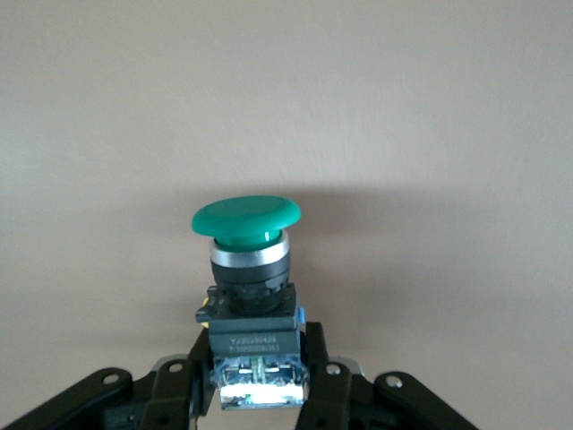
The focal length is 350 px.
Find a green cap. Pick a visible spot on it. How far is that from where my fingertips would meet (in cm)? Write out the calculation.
Where the fingertips would meet: pixel (265, 342), depth ≈ 16.4 cm
Green cap: pixel (247, 223), depth ≈ 11.9 cm
Forward = object depth - fingertip depth = 11.9 - 16.4 = -4.5 cm
Right of the fingertips ≈ -0.3 cm
Down from the fingertips ≈ -5.7 cm
Distance = sqrt(forward^2 + right^2 + down^2) = sqrt((-4.5)^2 + (-0.3)^2 + (-5.7)^2) = 7.3 cm
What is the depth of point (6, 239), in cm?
23.2
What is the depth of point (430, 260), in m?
0.215
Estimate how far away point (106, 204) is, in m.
0.225
